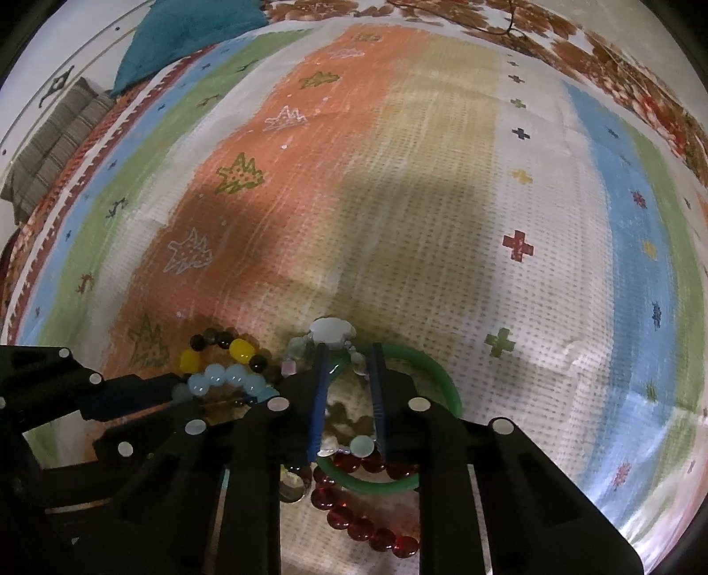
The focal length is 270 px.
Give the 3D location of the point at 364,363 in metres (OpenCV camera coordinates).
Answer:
(0.005, 0.034, 0.121)

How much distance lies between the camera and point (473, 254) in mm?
137

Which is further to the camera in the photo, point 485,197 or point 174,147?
point 174,147

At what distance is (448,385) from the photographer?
0.112 m

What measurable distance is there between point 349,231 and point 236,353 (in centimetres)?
9.1

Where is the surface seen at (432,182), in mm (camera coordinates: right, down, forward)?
(49, -66, 155)

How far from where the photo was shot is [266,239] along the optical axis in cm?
15.4

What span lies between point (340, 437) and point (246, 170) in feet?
0.598

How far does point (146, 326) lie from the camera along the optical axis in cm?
14.0

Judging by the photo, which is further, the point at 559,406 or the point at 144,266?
the point at 144,266

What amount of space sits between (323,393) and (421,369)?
5.5 cm

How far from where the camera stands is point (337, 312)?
0.446ft

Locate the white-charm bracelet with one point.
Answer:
[332,331]

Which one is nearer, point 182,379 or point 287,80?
point 182,379

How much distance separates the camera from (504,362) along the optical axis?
0.116 m

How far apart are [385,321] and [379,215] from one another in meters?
0.061

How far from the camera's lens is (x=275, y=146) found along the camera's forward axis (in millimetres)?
180

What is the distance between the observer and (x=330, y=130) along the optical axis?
18.0 cm
